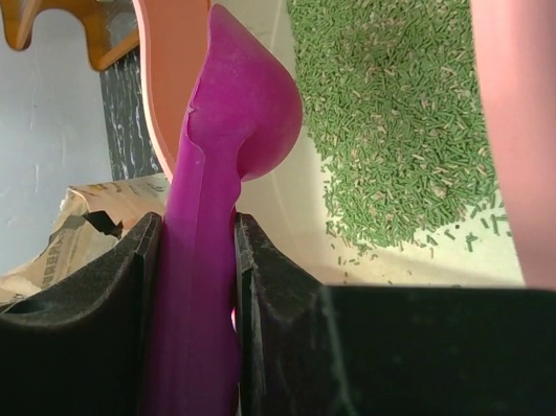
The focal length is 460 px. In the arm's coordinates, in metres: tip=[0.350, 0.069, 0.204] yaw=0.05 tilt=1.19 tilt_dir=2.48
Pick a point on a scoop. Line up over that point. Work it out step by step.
Scoop: pixel (241, 125)
Going straight down, the gripper lands at: (510, 166)
Error right in the image ≈ -0.012 m
Error up in the image ≈ 0.030 m
Image right, in the arm's axes = (cos(yaw), sin(yaw)) = (cos(0.05), sin(0.05)) = (0.999, 0.050)
Image up, in the arm's axes = (-sin(yaw), cos(yaw)) = (-0.050, 0.999)
Move = error right × image right + error up × image up = -0.012 × (0.999, 0.050) + 0.030 × (-0.050, 0.999) = (-0.013, 0.029) m
Target = tip + move = (0.350, 0.069) + (-0.013, 0.029) = (0.337, 0.098) m
Distance to move = √((-0.013)² + 0.029²) = 0.032 m
Lined up to begin with (within 0.02 m)? 0.032 ≥ 0.02, so no
